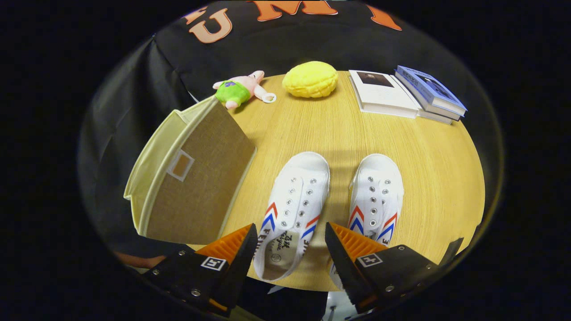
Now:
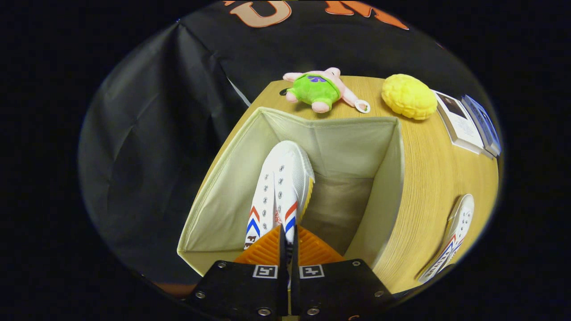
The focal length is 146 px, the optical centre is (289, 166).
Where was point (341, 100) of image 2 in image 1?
[254, 97]
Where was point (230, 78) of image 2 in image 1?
[189, 90]
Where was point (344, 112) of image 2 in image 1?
[255, 105]
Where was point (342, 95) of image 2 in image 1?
[253, 92]
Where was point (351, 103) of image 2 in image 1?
[260, 97]
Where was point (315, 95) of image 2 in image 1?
[227, 96]
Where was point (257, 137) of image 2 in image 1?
[171, 128]
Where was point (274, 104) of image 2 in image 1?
hidden
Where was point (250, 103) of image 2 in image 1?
hidden
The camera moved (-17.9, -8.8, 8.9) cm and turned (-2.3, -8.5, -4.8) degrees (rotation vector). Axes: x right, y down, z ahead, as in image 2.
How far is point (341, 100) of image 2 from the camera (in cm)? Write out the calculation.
Match in image 1: (254, 97)
Lens distortion: too large to triangulate
Depth ≈ 37.3 cm
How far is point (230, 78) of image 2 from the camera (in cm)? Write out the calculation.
Match in image 1: (189, 90)
Lens distortion: too large to triangulate
Depth ≈ 70.9 cm
